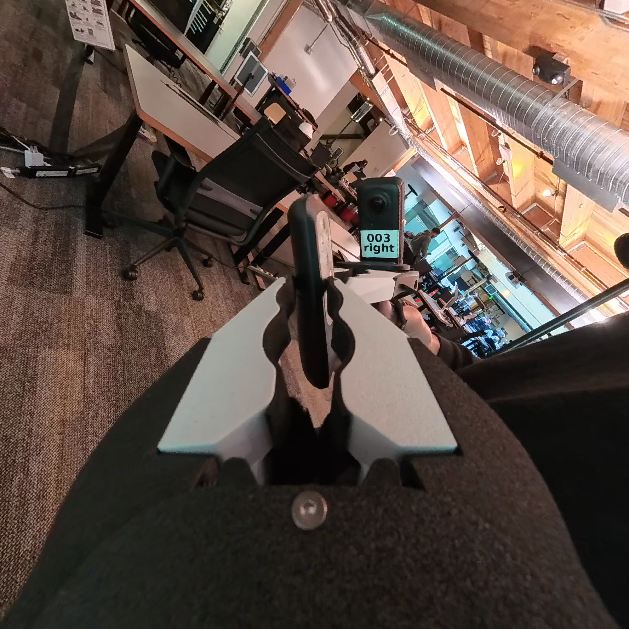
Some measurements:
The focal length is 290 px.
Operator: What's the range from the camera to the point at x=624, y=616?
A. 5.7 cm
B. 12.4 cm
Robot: B. 12.4 cm
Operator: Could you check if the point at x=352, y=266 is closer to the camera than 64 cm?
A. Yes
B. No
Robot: A. Yes
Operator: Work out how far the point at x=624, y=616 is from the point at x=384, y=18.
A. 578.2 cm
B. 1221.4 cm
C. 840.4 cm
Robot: A. 578.2 cm
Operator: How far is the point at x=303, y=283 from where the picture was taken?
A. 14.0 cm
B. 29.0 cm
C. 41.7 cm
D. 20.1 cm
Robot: A. 14.0 cm
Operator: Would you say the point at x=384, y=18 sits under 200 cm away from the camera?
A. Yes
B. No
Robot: B. No
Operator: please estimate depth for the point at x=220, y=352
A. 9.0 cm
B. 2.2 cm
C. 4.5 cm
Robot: A. 9.0 cm
